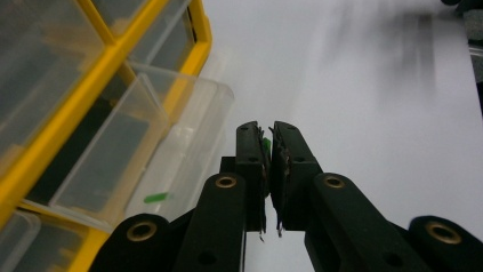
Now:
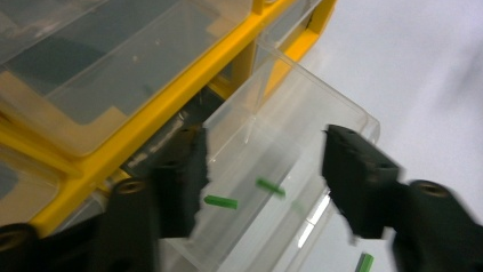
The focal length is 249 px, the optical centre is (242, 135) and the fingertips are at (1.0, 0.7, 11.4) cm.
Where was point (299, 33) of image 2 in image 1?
[191, 47]
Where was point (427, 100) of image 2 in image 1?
[315, 59]
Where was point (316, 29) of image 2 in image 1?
[204, 38]
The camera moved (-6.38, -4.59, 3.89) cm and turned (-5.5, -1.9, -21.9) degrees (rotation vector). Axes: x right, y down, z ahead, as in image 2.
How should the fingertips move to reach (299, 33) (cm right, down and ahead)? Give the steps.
Same point in image 1: (191, 47)
Lens distortion: small
With the camera's turn undone = (191, 47) rotated by (5.5, 1.9, 21.9) degrees = (240, 8)
Parallax in x = 240 - 299 = -59 px
Pixels from centre = 240 - 242 = -2 px
Depth = (focal length * move right - pixels from centre * move ahead) / parallax = (249 * (-6.38) - (-2) * 3.89) / (-59) = (-1588.62 - (-7.78)) / (-59) = -1580.84 / (-59) = 26.8 cm
Right of the camera = (x - centre x) * depth / focal length = (299 - 242) * 26.8 / 249 = 6.1 cm
Down from the camera = (y - centre y) * depth / focal length = (33 - 135) * 26.8 / 249 = -11.0 cm
Offset = (right, down, depth) - fingertips = (6.1, -11.0, 26.8) - (1.0, 0.7, 11.4) = (5.1, -11.7, 15.4) cm
Between the fingers? no
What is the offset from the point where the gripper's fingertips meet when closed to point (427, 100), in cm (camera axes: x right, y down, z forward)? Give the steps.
Same point in image 1: (315, 59)
Lens distortion: small
With the camera's turn undone = (315, 59) rotated by (5.5, 1.9, 21.9) degrees = (355, 68)
Parallax in x = 355 - 427 = -72 px
Pixels from centre = 355 - 242 = 113 px
Depth = (focal length * move right - pixels from centre * move ahead) / parallax = (249 * (-6.38) - 113 * 3.89) / (-72) = (-1588.62 - 439.57) / (-72) = -2028.19 / (-72) = 28.2 cm
Right of the camera ~ 21.3 cm
Down from the camera ~ -4.0 cm
Offset = (right, down, depth) - fingertips = (21.3, -4.0, 28.2) - (1.0, 0.7, 11.4) = (20.3, -4.7, 16.8) cm
Between the fingers? no
